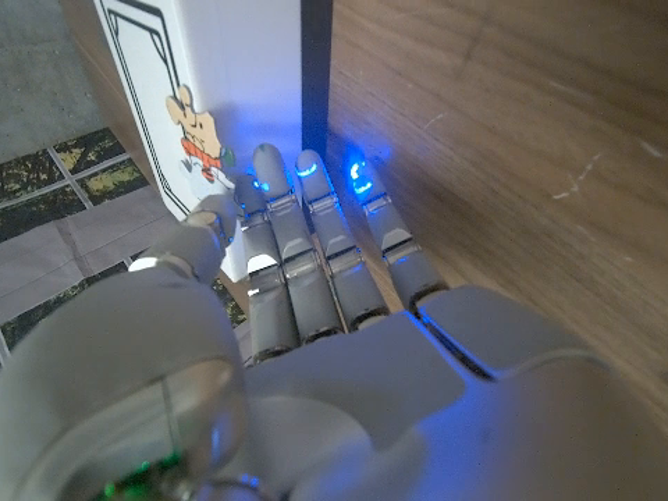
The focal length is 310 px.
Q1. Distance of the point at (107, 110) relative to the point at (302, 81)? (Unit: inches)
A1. 27.3 in.

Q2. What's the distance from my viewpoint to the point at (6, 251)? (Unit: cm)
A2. 50.9 cm.

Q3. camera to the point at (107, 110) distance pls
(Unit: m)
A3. 0.643 m.

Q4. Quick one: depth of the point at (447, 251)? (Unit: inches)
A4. 6.7 in.

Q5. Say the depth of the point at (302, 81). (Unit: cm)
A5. 16.9 cm.

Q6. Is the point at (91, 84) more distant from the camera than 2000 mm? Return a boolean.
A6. False

